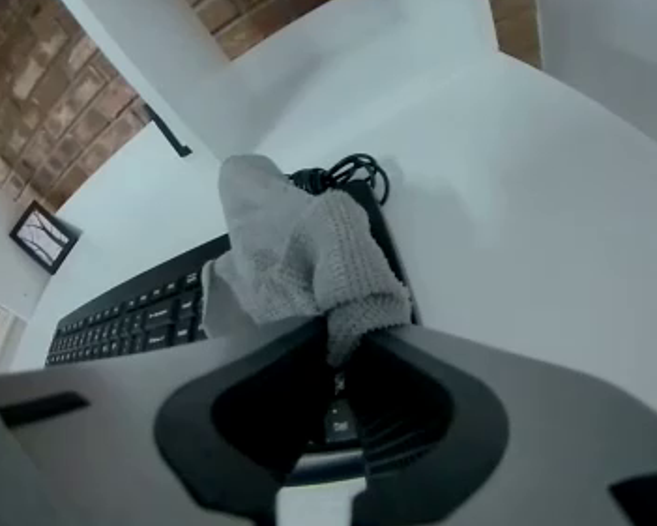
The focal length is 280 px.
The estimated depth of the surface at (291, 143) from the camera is 25.8 cm.
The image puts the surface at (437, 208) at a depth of 15.1 cm.
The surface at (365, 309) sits 10.3 cm from the camera.
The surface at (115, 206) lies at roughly 54.3 cm from the camera.
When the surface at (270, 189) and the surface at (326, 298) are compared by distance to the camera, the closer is the surface at (326, 298).
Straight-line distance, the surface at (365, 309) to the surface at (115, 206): 66.2 cm.
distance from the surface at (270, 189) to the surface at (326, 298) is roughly 5.8 cm
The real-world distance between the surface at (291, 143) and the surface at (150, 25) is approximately 19.3 cm.
